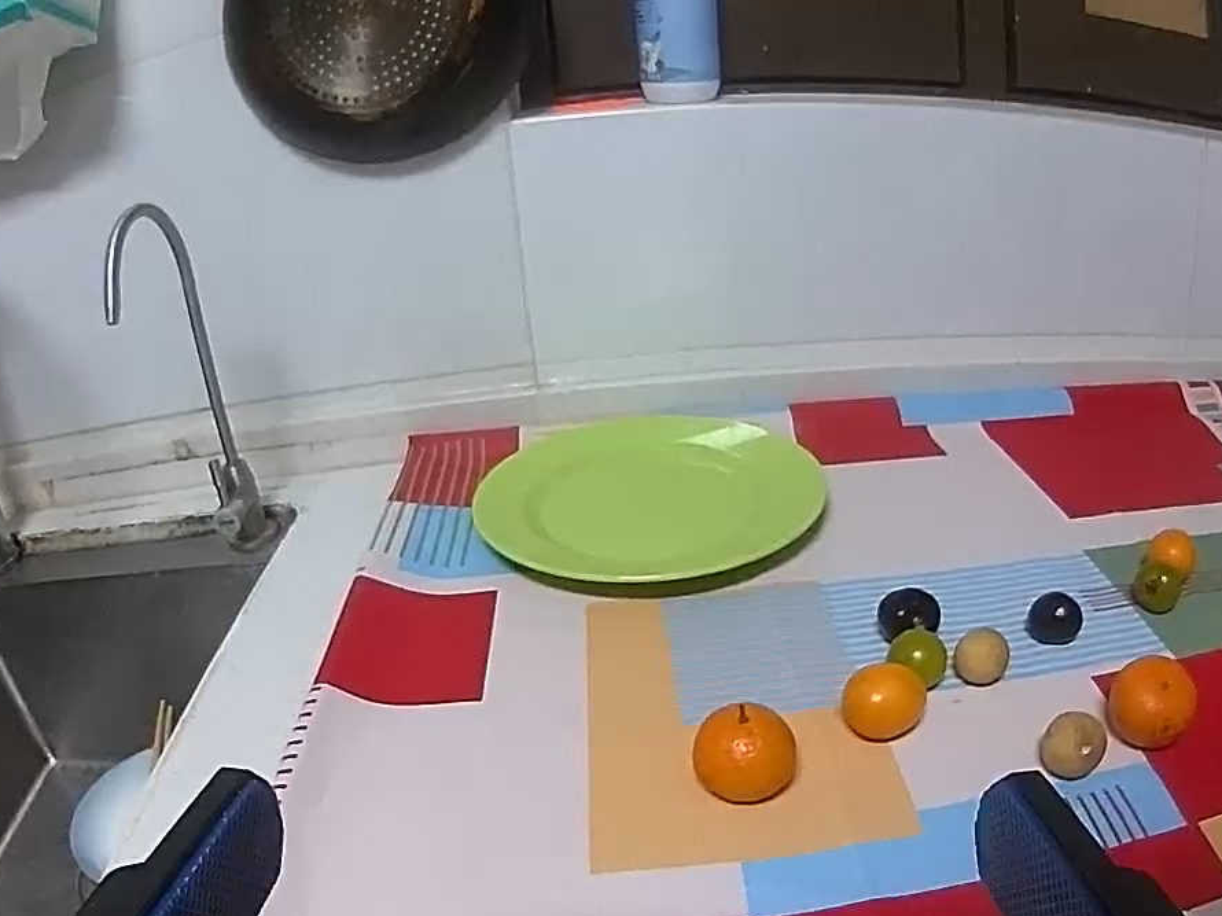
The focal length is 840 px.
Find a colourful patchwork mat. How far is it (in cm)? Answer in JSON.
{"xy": [500, 841], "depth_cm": 30.6}
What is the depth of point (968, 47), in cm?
56.4
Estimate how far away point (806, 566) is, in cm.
46.0
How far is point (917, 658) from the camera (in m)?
0.353
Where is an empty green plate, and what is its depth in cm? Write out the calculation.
Location: (651, 500)
Endpoints: (473, 501), (828, 501)
Size in the image = 828 - 473 = 355 px
Real size ≈ 21.7 cm
Distance = focal length * real size / size in the image = 840 * 21.7 / 355 = 51.3 cm
